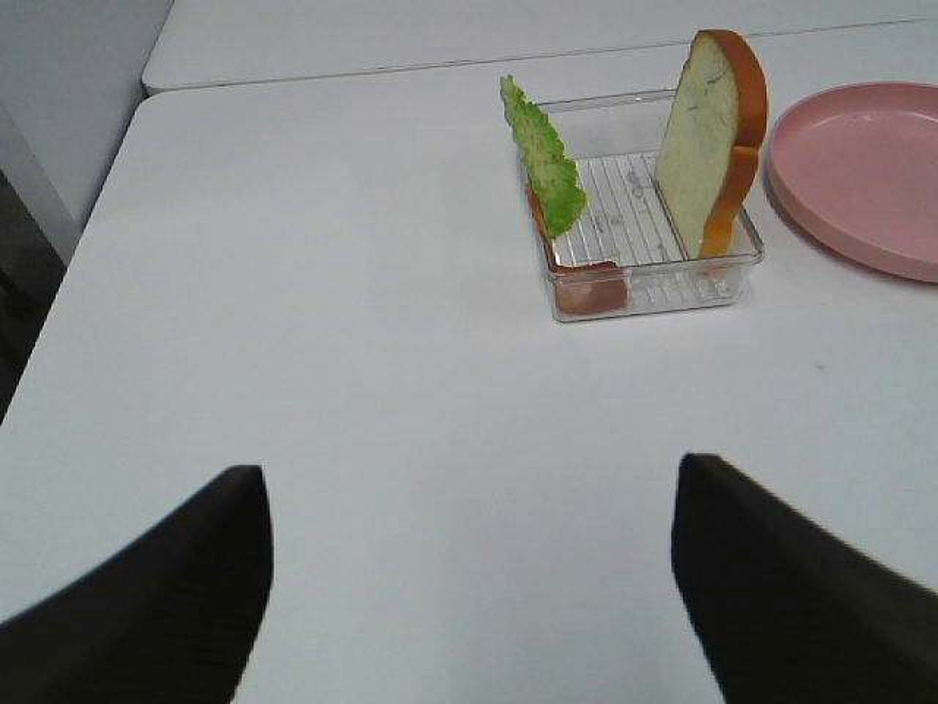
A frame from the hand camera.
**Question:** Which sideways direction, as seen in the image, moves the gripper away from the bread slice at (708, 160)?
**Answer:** left

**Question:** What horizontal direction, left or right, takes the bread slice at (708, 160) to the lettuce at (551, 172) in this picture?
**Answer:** left

